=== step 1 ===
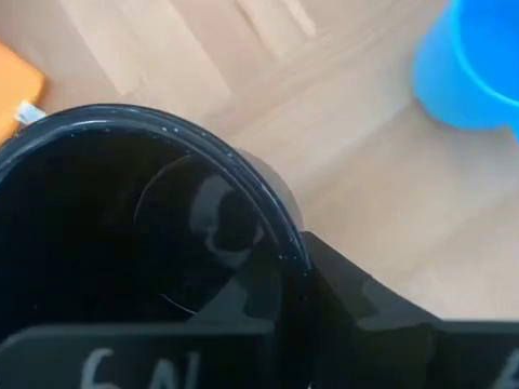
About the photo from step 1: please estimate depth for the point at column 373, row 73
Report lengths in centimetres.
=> 26.6 centimeters
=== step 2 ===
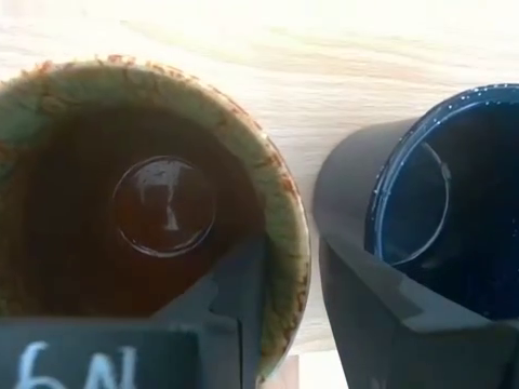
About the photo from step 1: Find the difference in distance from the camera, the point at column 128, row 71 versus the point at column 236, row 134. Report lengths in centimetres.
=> 5.3 centimeters
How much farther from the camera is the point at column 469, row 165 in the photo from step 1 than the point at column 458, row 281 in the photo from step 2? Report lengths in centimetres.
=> 7.2 centimeters
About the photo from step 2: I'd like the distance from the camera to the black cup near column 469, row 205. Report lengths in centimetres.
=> 19.5 centimeters
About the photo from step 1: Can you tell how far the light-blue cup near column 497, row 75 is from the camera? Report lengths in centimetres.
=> 25.3 centimeters
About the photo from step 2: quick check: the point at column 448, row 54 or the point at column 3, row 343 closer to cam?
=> the point at column 3, row 343
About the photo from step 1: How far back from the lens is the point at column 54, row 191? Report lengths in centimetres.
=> 11.3 centimeters
